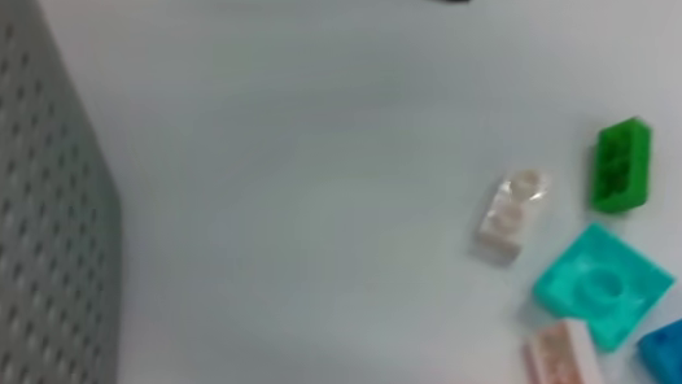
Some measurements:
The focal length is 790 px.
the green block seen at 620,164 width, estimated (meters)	0.02
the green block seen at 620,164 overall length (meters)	0.03
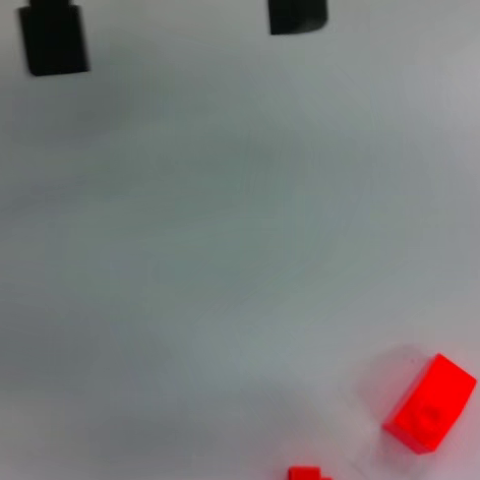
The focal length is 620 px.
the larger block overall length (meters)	0.03
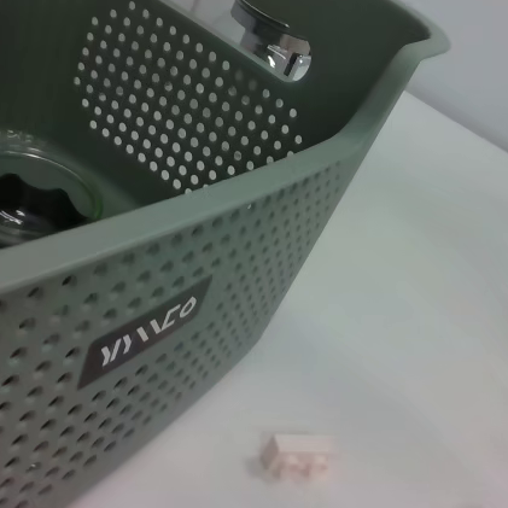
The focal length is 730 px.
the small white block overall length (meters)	0.03
